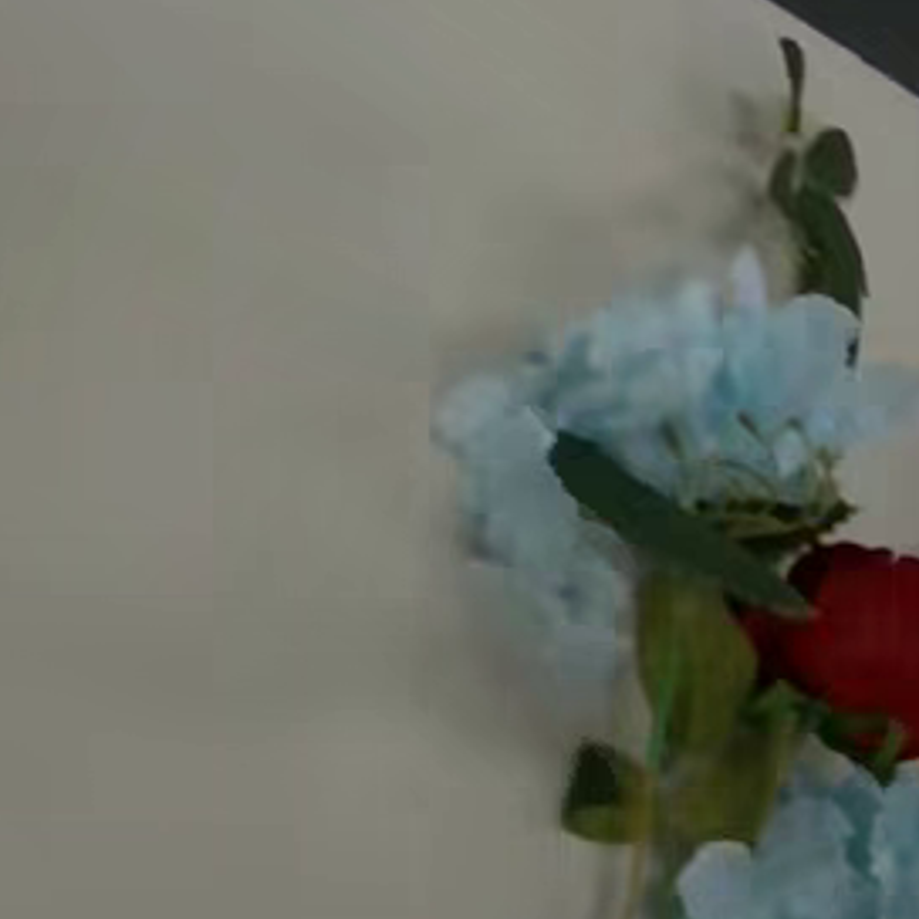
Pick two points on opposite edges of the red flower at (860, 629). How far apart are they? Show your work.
Real size ≈ 5.7 cm
Opposite edges: (844, 712), (875, 553)
Apparent size = sqrt((875 - 844)^2 + (712 - 553)^2) = 162 px
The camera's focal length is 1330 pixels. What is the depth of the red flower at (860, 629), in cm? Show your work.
Distance = focal length * real size / apparent size = 1330 * 5.7 / 162 = 46.8 cm
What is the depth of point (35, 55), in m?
0.352
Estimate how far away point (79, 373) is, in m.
0.354
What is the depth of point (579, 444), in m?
0.374
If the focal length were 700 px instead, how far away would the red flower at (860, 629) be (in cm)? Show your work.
Distance = focal length * real size / apparent size = 700 * 5.7 / 162 = 24.6 cm
